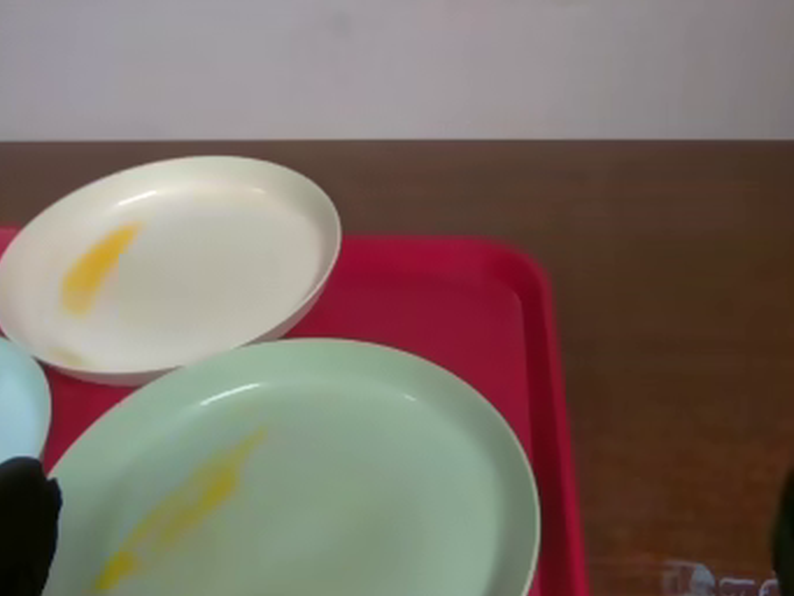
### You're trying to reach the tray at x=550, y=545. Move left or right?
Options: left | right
right

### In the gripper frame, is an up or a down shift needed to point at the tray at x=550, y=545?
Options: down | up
down

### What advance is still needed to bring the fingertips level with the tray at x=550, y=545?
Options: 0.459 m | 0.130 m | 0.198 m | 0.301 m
0.130 m

